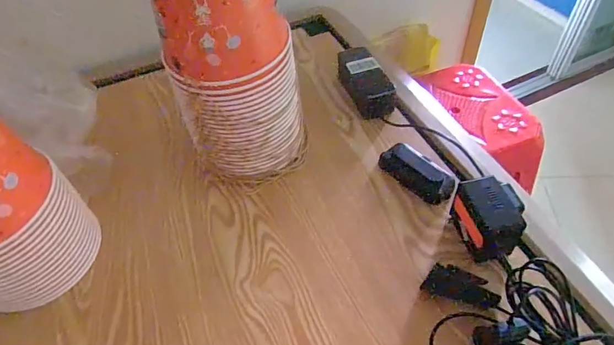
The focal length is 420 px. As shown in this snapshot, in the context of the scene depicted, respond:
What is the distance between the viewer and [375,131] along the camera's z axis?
65.8 centimetres

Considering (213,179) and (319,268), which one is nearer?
(319,268)

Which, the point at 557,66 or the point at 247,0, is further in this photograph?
the point at 557,66

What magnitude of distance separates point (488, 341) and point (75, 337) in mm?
451

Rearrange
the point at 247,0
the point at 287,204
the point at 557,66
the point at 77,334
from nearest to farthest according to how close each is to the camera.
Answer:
the point at 247,0 < the point at 77,334 < the point at 287,204 < the point at 557,66

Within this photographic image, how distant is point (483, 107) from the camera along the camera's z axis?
958 millimetres

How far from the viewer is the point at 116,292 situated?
1.698ft

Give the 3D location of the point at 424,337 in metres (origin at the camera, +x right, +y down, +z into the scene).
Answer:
(0.126, 0.177, 0.456)

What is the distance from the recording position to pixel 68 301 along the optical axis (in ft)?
1.682

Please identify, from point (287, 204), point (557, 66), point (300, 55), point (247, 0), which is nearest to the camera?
point (247, 0)

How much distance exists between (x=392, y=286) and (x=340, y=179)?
17.2 cm

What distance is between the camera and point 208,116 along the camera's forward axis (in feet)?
1.714

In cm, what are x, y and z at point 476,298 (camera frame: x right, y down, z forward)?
(18.5, 13.8, 46.4)

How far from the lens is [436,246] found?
0.530 m

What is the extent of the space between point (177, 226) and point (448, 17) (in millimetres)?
1027

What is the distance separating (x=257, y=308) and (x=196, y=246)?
0.396 feet

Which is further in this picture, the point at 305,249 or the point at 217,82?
the point at 305,249

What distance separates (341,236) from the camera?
550 millimetres

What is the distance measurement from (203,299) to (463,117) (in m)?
0.714

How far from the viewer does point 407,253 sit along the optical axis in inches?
20.76

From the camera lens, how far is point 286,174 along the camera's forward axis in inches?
24.16

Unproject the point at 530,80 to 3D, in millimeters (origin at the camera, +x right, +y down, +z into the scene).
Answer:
(1086, -446, 2060)

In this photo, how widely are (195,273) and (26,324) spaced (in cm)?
20.0
